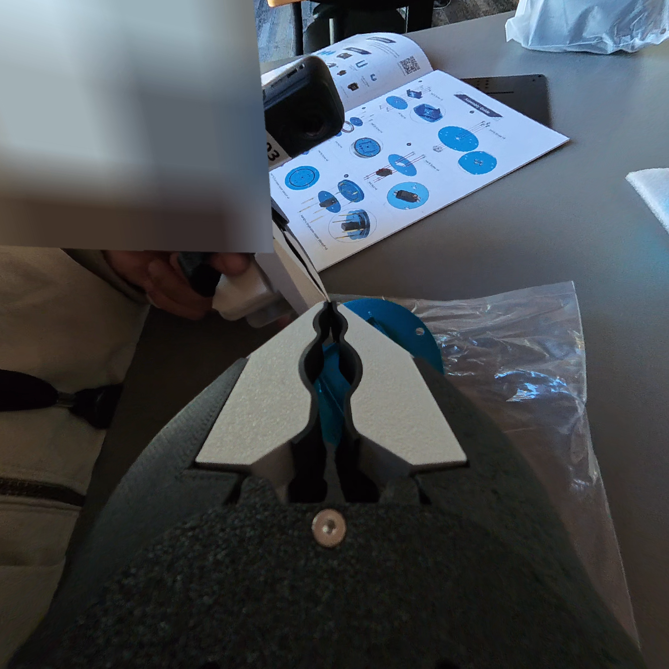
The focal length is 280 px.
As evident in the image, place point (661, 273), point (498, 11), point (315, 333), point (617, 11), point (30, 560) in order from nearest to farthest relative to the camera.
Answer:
point (315, 333) < point (30, 560) < point (661, 273) < point (617, 11) < point (498, 11)

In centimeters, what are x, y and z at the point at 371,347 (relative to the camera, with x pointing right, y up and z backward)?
(1.3, -0.5, -10.2)

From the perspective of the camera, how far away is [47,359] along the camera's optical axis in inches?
6.89

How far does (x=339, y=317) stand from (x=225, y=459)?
0.234 ft

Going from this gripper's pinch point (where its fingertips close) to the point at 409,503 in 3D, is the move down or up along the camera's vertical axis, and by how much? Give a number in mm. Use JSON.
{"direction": "down", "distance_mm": 49}

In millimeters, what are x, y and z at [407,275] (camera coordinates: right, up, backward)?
(62, 49, -236)

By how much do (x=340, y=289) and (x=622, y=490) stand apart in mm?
213

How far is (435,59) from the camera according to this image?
15.44 inches

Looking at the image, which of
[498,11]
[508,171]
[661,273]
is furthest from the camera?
[498,11]

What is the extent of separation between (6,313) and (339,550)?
8.71 inches

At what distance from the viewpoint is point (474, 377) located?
0.614 feet

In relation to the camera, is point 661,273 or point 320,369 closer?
point 320,369

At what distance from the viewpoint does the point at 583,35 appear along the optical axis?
0.329 meters

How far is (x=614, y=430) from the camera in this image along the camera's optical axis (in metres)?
0.163

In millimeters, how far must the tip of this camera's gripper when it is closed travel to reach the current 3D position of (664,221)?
276

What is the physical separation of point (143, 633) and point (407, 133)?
1.335 feet

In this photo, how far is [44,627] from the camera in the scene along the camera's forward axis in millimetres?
42

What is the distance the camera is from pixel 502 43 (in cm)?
38.3

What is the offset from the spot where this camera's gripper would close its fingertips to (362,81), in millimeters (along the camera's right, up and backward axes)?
(37, 315, -213)

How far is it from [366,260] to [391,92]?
27.7 centimetres

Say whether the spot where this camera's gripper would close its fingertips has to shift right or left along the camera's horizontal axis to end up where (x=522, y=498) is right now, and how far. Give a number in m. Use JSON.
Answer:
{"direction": "right", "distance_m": 0.039}

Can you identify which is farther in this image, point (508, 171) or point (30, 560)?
point (508, 171)

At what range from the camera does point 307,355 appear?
9.8 centimetres

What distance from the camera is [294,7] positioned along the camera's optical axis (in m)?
1.011

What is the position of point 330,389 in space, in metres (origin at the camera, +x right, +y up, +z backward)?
(-0.002, -0.028, -0.141)

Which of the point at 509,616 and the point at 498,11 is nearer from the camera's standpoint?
the point at 509,616
